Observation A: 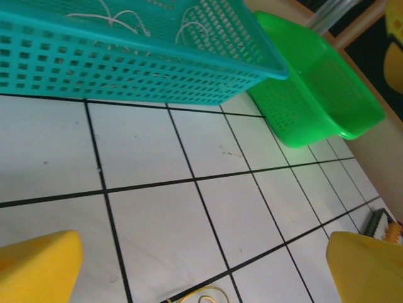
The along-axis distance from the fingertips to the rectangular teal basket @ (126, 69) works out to 16.4 cm.
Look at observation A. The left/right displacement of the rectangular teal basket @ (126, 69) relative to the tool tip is 6.9 cm to the left.
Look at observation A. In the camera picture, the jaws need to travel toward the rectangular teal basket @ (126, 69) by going up.
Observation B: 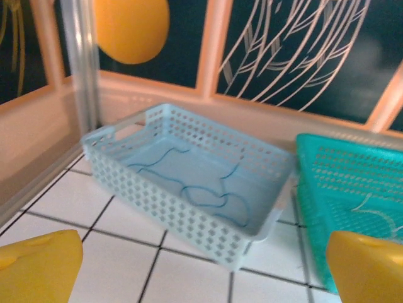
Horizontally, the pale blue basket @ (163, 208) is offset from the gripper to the left.
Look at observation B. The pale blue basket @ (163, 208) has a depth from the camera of 32.8 cm.
